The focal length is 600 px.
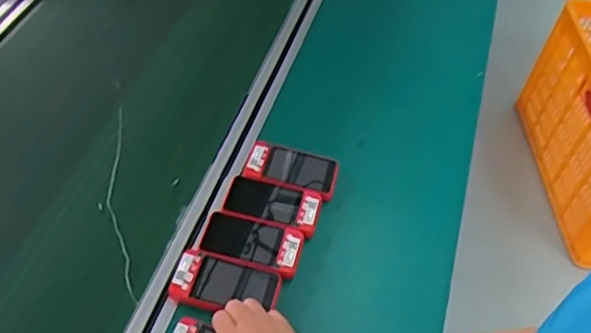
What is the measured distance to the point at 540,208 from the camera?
5.957ft

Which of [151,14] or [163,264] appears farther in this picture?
[151,14]

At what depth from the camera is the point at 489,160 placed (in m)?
1.899

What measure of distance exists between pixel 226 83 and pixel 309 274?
42.0cm

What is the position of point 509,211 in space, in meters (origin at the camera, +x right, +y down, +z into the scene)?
(0.667, 0.139, 1.866)

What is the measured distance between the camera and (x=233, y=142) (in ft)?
2.742

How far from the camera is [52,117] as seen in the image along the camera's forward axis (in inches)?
32.95

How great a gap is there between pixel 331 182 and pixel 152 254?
9.75 inches

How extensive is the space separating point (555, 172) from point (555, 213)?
12.0 cm

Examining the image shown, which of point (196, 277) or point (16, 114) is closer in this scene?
point (196, 277)

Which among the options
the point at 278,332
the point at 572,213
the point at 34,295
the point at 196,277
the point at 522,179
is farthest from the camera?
the point at 522,179

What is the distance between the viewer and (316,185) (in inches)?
30.76

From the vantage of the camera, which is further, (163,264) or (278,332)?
(163,264)

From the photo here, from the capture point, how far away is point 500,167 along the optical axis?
6.219 feet

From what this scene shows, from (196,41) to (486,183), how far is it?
1200mm

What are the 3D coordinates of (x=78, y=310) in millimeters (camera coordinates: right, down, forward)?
(-279, 186, 768)

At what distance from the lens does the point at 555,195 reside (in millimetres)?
1743

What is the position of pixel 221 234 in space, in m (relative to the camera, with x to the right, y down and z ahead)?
(-0.091, 0.083, 0.731)

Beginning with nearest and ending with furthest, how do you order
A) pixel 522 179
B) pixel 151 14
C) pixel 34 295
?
pixel 34 295, pixel 151 14, pixel 522 179

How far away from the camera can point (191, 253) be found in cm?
70.2

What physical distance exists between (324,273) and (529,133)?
1.415m

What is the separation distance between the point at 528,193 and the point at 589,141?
0.986 ft

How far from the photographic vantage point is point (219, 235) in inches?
28.77
